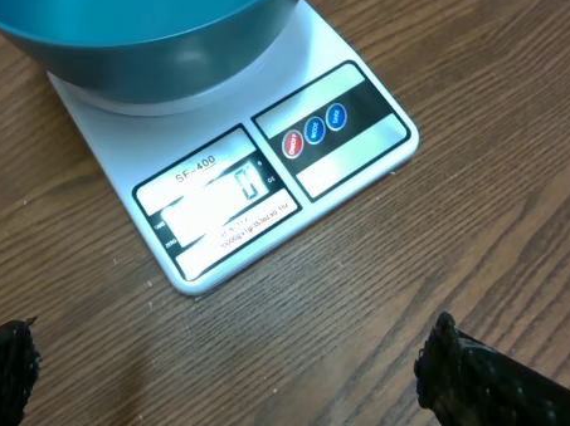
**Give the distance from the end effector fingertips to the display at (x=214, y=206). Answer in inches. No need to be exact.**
4 in

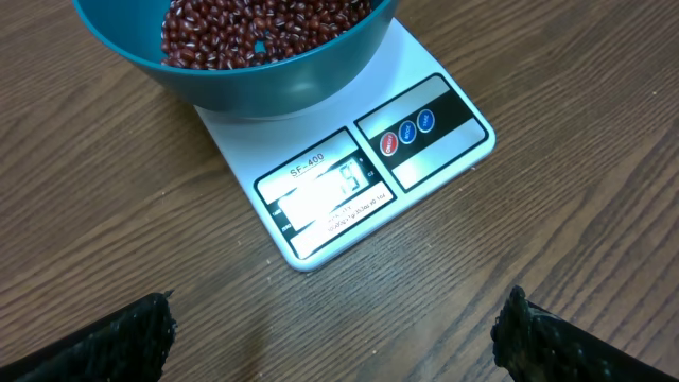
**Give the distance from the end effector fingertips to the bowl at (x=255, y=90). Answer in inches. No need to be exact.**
4 in

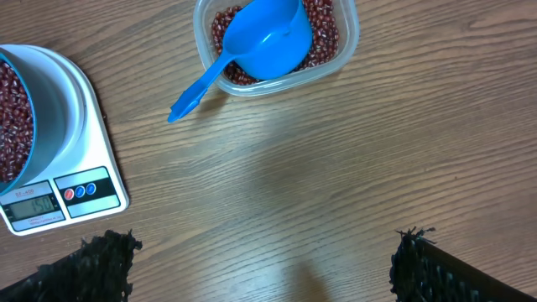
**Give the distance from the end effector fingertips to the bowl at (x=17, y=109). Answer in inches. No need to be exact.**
13 in

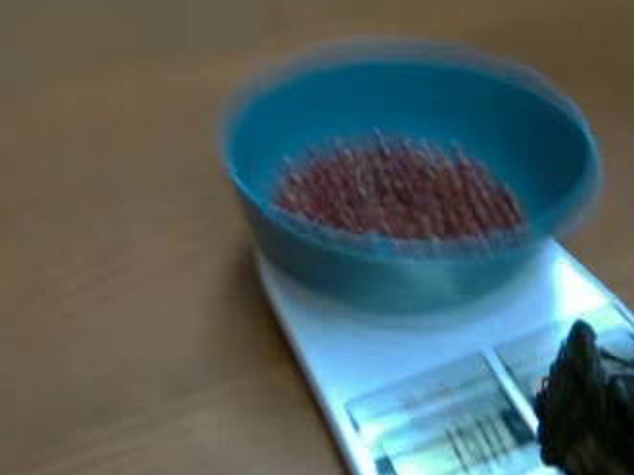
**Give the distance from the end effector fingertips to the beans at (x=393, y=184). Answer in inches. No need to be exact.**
10 in

